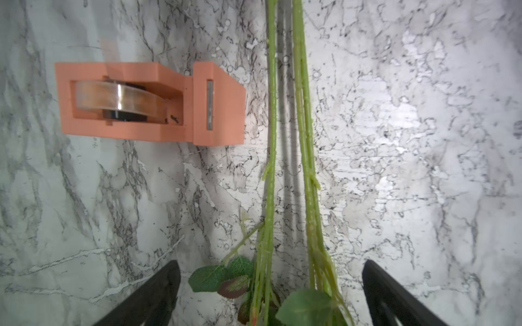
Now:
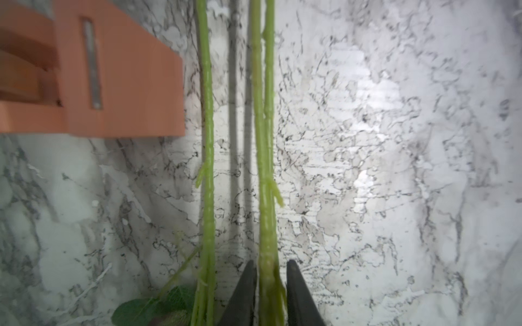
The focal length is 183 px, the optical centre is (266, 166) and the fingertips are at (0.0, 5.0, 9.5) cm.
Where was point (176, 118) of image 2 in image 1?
[239, 131]
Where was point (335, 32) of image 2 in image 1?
[363, 67]
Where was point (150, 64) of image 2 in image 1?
[231, 98]
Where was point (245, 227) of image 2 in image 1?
[284, 216]
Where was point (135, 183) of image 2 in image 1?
[206, 177]
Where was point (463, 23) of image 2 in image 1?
[476, 57]
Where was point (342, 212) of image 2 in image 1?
[364, 209]
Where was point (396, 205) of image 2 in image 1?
[413, 207]
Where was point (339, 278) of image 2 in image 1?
[360, 266]
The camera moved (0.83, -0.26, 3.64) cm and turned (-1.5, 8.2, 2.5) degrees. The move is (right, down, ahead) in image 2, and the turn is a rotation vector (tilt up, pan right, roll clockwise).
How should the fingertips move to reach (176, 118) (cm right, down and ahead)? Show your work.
Same point in image 1: (239, 131)
Lens distortion: small
With the camera's turn undone = (239, 131) rotated by (1.5, -8.2, -2.5) degrees = (210, 127)
Shift in x = 210 - 176 = 34 px
Pixels from centre = 210 - 266 = -56 px
Depth = (focal length * move right - pixels from centre * move ahead) / shift = (183 * 0.83 - (-56) * 3.64) / 34 = (151.89 - (-203.84)) / 34 = 355.73 / 34 = 10.5 cm
Right of the camera: about -5.2 cm
Down from the camera: about -2.6 cm
Offset = (right, down, depth) - fingertips = (-5.2, -2.6, 10.5) - (0.0, 5.0, 9.5) = (-5.2, -7.6, 1.0) cm
Between the fingers? no
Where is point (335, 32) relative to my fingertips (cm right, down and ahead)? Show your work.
Same point in image 1: (363, 67)
Lens distortion: small
With the camera's turn undone = (363, 67) rotated by (1.5, -8.2, -2.5) degrees = (329, 64)
Shift in y = 64 - 32 = 32 px
Pixels from centre = 64 - 166 = -102 px
Depth = (focal length * move down - pixels from centre * move ahead) / shift = (183 * (-0.26) - (-102) * 3.64) / 32 = (-47.58 - (-371.28)) / 32 = 323.7 / 32 = 10.1 cm
Right of the camera: about 3.8 cm
Down from the camera: about -7.0 cm
Offset = (right, down, depth) - fingertips = (3.8, -7.0, 10.1) - (0.0, 5.0, 9.5) = (3.8, -12.0, 0.6) cm
Between the fingers? no
